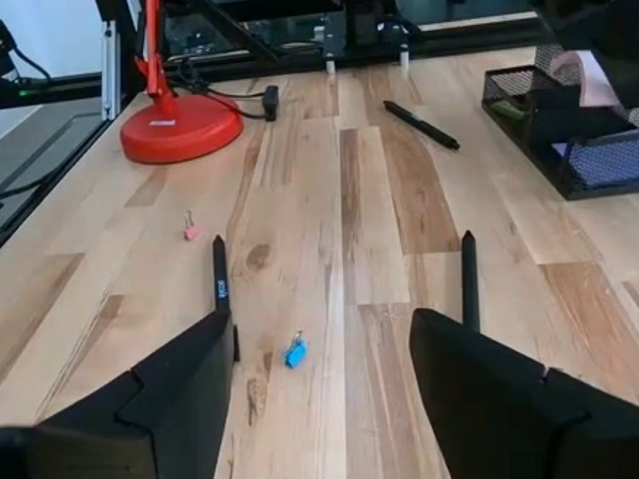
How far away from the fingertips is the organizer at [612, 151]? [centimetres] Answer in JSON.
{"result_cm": 38.5}
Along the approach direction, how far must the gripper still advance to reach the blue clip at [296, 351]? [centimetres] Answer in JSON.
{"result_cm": 15.2}
